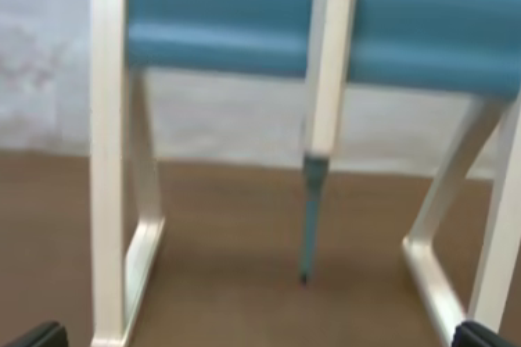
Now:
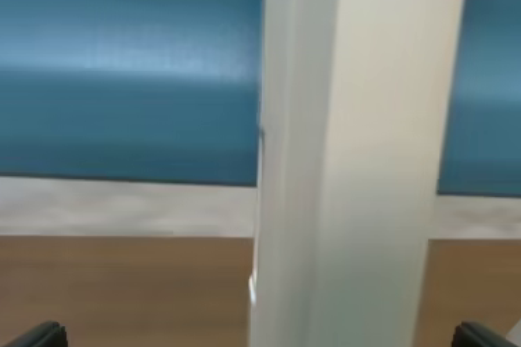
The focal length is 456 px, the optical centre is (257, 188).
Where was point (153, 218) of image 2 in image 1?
[226, 144]
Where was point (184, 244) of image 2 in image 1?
[246, 163]
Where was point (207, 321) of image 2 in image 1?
[264, 202]
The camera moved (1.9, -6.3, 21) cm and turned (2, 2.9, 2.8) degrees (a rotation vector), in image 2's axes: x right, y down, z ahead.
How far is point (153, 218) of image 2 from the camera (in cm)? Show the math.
Match in image 1: (226, 144)
Lens distortion: small
Without the rotation = (226, 144) rotated by (-2, -2.9, -2.8) degrees = (201, 162)
Shift in y = 162 − 218 = -56 px
Pixels from centre = 162 − 188 = -26 px
Depth = (focal length × move down − pixels from centre × move ahead) ÷ shift = (456 × (-6.3) − (-26) × 21) ÷ (-56) = (-2872.8 − (-546)) ÷ (-56) = -2326.8 ÷ (-56) = 41.6 cm
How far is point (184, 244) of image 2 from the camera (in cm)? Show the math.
Match in image 1: (246, 163)
Lens distortion: small
Without the rotation = (246, 163) rotated by (-2, -2.9, -2.8) degrees = (222, 180)
Shift in y = 180 − 244 = -64 px
Pixels from centre = 180 − 188 = -8 px
Depth = (focal length × move down − pixels from centre × move ahead) ÷ shift = (456 × (-6.3) − (-8) × 21) ÷ (-64) = (-2872.8 − (-168)) ÷ (-64) = -2704.8 ÷ (-64) = 42.3 cm
